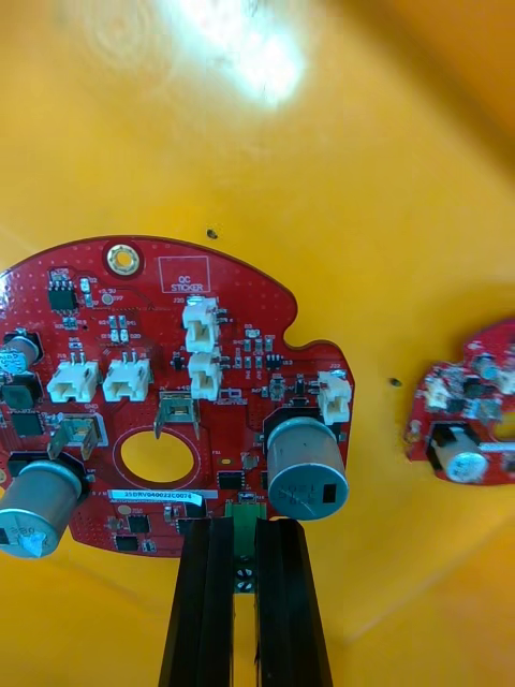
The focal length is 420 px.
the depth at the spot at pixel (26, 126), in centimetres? Around 13.9 centimetres
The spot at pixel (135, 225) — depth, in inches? Around 6.0 inches
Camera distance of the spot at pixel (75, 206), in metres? Around 0.149 metres
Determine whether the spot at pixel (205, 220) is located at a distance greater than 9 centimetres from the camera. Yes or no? Yes
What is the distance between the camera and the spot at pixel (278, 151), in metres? Around 0.142 metres
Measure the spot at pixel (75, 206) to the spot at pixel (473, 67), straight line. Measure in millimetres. Around 139 millimetres
